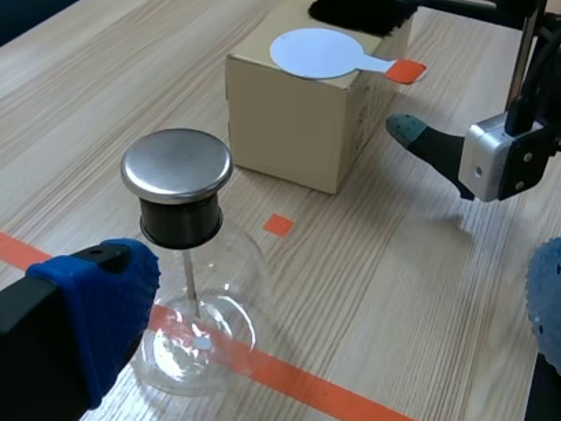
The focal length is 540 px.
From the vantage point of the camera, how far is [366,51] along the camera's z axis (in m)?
0.41

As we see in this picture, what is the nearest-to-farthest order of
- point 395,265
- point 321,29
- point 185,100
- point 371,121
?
point 395,265
point 321,29
point 371,121
point 185,100

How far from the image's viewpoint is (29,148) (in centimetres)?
48.1

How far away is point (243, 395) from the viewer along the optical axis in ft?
1.06

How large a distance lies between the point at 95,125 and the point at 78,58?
0.407 ft

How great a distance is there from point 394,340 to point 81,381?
0.28 meters

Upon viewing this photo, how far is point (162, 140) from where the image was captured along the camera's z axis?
0.826ft

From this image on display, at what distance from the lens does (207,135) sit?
0.26 metres

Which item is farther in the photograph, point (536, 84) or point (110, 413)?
point (110, 413)

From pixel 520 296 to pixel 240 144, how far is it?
24.6cm

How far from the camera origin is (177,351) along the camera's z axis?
1.128 ft

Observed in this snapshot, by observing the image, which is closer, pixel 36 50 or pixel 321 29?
pixel 321 29

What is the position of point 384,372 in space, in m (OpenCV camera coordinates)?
(0.066, 0.103, 0.335)

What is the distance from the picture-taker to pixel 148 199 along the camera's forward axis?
229mm

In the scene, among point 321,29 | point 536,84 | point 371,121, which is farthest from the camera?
point 371,121

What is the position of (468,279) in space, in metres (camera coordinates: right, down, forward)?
(0.138, 0.050, 0.388)

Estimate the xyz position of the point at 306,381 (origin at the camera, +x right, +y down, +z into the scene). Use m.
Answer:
(0.016, 0.107, 0.331)

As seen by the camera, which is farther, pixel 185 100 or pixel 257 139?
pixel 185 100

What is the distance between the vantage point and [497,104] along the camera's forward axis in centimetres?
54.1

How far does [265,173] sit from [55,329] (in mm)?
374

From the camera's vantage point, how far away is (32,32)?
24.54 inches

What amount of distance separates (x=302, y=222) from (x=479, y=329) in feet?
0.50

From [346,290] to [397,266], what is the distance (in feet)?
0.15
